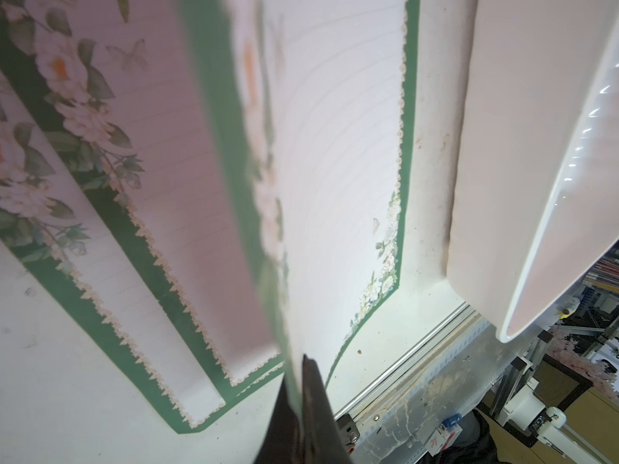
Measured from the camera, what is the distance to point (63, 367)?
0.396 ft

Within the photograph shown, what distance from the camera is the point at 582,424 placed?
1.856 m

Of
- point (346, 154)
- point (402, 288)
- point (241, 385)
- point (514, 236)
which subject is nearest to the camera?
point (346, 154)

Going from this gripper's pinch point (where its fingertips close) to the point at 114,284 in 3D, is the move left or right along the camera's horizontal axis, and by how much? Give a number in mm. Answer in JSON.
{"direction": "left", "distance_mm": 86}

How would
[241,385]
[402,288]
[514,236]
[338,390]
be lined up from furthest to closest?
[338,390]
[402,288]
[241,385]
[514,236]

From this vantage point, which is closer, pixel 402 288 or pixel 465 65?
pixel 465 65

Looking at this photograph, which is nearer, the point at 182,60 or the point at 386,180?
the point at 182,60

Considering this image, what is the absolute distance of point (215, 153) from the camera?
0.114m

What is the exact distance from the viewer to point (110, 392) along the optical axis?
14.0cm

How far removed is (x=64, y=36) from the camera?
0.250 ft

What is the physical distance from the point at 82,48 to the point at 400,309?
0.935 ft

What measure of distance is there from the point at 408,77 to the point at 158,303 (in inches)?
7.03

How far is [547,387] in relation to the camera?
1.266m

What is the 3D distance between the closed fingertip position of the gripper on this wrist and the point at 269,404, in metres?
0.163

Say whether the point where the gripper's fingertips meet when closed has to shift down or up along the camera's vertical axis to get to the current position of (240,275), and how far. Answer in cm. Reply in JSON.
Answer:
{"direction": "up", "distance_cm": 2.6}

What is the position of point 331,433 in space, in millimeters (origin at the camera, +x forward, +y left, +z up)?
(63, -5, -45)

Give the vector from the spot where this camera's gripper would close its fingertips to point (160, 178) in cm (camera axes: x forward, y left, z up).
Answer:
(1.1, 5.9, 7.0)

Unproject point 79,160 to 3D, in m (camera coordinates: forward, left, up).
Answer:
(0.091, 0.084, 0.024)

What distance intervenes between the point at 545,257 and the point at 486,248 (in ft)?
0.541

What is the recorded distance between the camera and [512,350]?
65.9 centimetres

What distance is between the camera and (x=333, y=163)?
0.148 m

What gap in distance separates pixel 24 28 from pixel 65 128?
2.6cm

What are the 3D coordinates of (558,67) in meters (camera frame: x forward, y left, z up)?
(0.119, -0.111, 0.069)

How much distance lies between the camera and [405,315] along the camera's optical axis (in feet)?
0.932

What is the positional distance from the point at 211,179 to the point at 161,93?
0.036 metres

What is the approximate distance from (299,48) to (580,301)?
1.069 metres
